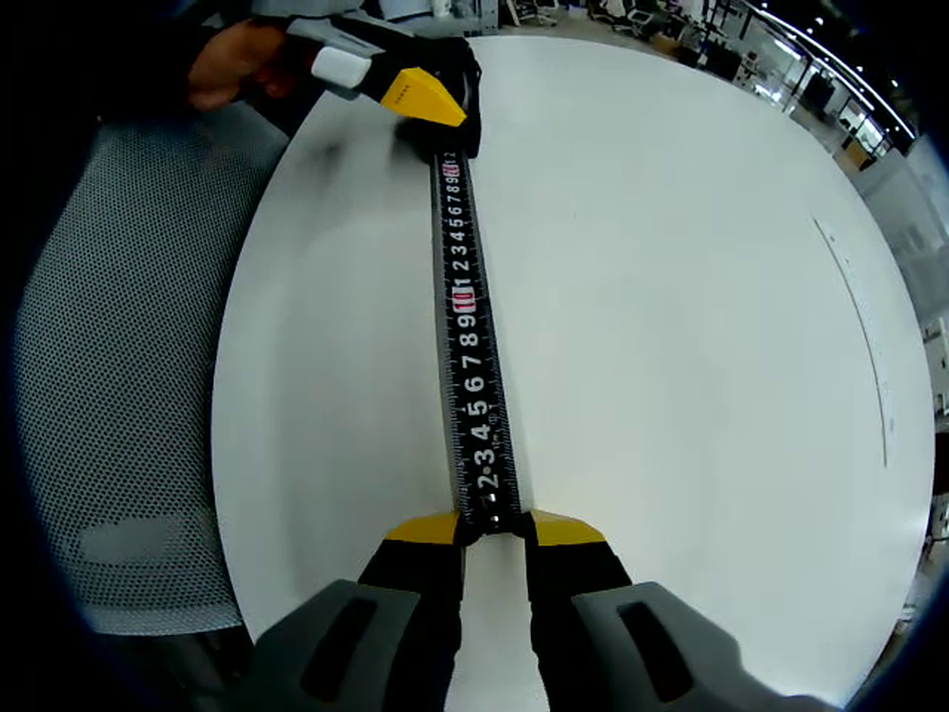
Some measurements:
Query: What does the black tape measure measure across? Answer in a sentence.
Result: I'd estimate 2.3 cm.
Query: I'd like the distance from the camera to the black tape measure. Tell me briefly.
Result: 12.4 cm from the camera.
